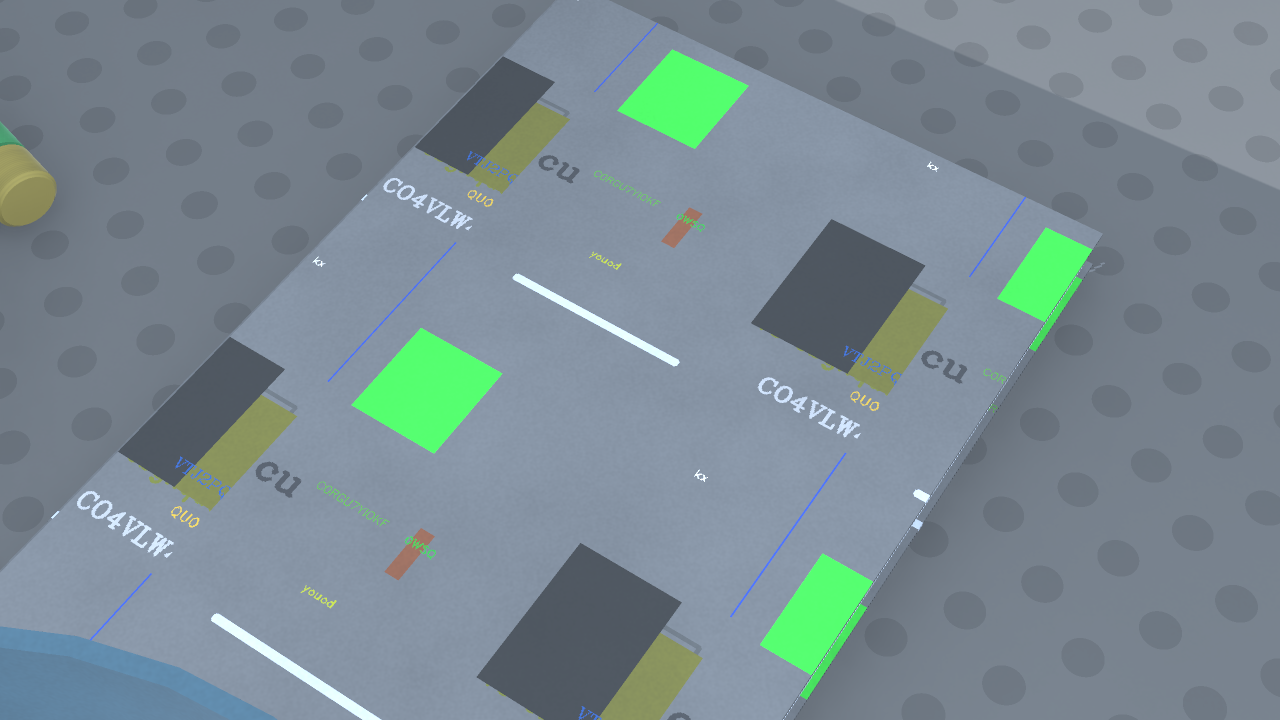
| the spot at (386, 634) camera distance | 33.4 cm. |
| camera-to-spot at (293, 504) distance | 35.0 cm. |
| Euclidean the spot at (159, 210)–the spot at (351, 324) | 6.3 cm. |
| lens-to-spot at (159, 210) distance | 40.6 cm. |
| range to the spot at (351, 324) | 37.4 cm. |
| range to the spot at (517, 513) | 34.9 cm. |
